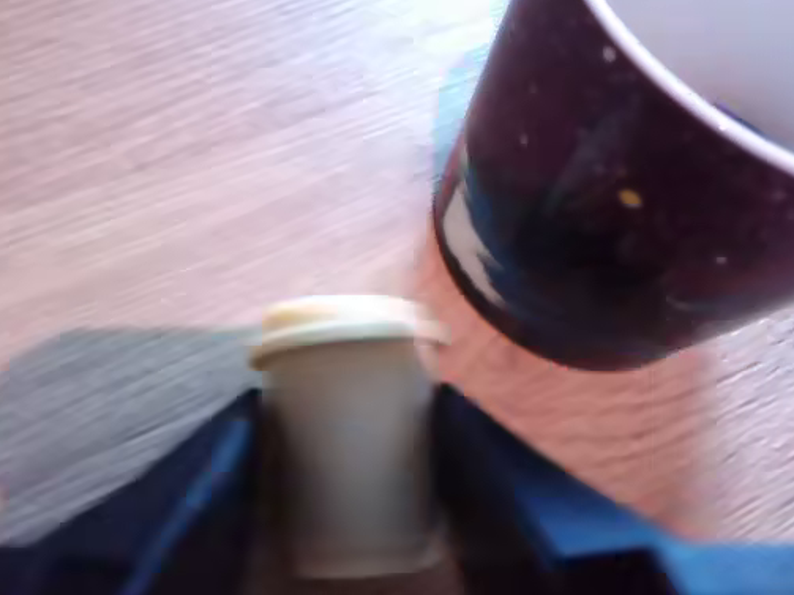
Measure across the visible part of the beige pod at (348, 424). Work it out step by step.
Physical size ~ 4.1 cm
Opposite edges: (348, 295), (348, 576)
Size in pixels = 576 - 295 = 281 px
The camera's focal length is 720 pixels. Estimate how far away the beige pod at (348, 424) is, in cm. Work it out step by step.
Depth = focal length * physical size / size in pixels = 720 * 4.1 / 281 = 10.5 cm
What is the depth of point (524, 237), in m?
0.132
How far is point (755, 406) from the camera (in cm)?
15.9
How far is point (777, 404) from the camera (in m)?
0.160
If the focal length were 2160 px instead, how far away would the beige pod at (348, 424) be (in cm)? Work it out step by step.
Depth = focal length * physical size / size in pixels = 2160 * 4.1 / 281 = 31.5 cm
